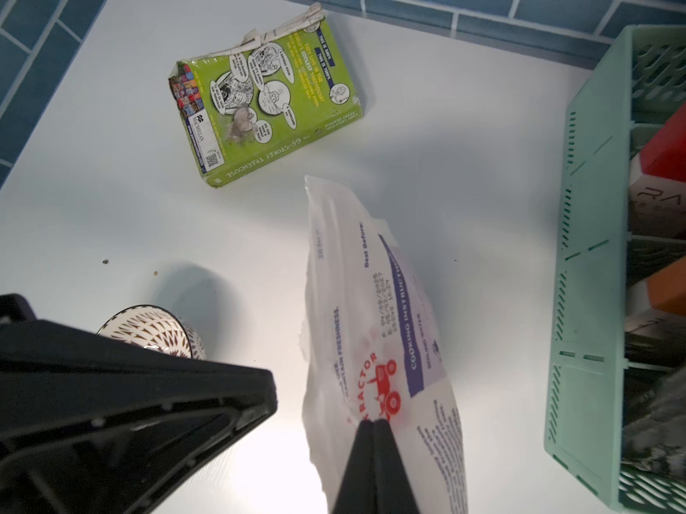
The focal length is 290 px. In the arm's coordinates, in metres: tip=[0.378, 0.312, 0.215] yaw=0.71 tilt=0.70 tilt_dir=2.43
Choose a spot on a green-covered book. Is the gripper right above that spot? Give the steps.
Green-covered book: at (264, 95)
Going straight down, the gripper lands at: (393, 370)
Offset right in the image ≈ -0.135 m
Offset up in the image ≈ 0.269 m
Image right, in the arm's axes = (cos(yaw), sin(yaw)) = (cos(0.71), sin(0.71)) = (0.758, 0.652)
Image up, in the arm's axes = (-sin(yaw), cos(yaw)) = (-0.652, 0.758)
Move = offset right × image right + offset up × image up = -0.135 × (0.758, 0.652) + 0.269 × (-0.652, 0.758) = (-0.278, 0.116) m
New position = tip + move = (0.378, 0.312) + (-0.278, 0.116) = (0.100, 0.428) m
Distance to move = √((-0.278)² + 0.116²) = 0.301 m
Lined up (within 0.02 m)? 0.301 ≥ 0.02, so no
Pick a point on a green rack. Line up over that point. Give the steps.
Green rack: at (656, 63)
Going straight down, the gripper lands at: (393, 370)
Offset right in the image ≈ 0.233 m
Offset up in the image ≈ 0.247 m
Image right, in the arm's axes = (cos(yaw), sin(yaw)) = (cos(0.71), sin(0.71)) = (0.758, 0.652)
Image up, in the arm's axes = (-sin(yaw), cos(yaw)) = (-0.652, 0.758)
Move = offset right × image right + offset up × image up = 0.233 × (0.758, 0.652) + 0.247 × (-0.652, 0.758) = (0.016, 0.339) m
New position = tip + move = (0.378, 0.312) + (0.016, 0.339) = (0.394, 0.651) m
Distance to move = √(0.016² + 0.339²) = 0.339 m
Lined up before moving (within 0.02 m)? 0.339 ≥ 0.02, so no
